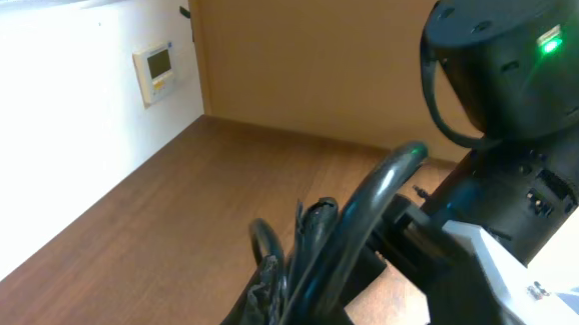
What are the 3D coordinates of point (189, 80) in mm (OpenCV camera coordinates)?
(-286, -236, 936)

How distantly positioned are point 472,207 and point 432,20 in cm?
9.2

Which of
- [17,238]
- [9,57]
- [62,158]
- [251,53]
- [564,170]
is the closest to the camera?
[564,170]

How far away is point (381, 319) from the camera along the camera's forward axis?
1.649 ft

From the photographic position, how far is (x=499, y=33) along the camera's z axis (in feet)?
0.39

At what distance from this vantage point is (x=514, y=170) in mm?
159

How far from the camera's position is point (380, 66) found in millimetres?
796

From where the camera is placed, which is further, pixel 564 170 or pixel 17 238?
pixel 17 238

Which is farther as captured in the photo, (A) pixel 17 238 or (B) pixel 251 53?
(B) pixel 251 53

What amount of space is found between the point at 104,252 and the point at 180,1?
62.7 cm

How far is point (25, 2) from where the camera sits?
516 millimetres

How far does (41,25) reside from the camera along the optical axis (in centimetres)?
52.4

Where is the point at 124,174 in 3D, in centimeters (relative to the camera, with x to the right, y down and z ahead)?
(-38.8, 2.8, 77.0)

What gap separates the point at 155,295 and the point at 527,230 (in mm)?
536

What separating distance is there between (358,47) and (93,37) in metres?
0.57

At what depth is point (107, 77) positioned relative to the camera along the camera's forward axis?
0.67 m

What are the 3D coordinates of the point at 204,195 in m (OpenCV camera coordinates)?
(-0.189, 0.074, 0.734)

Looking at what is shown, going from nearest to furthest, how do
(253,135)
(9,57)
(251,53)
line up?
(9,57) < (251,53) < (253,135)

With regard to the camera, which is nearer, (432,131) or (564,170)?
(564,170)

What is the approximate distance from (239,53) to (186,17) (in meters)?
0.17

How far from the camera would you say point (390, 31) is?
0.74 m

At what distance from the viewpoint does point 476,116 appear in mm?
154

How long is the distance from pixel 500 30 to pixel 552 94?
0.04 metres
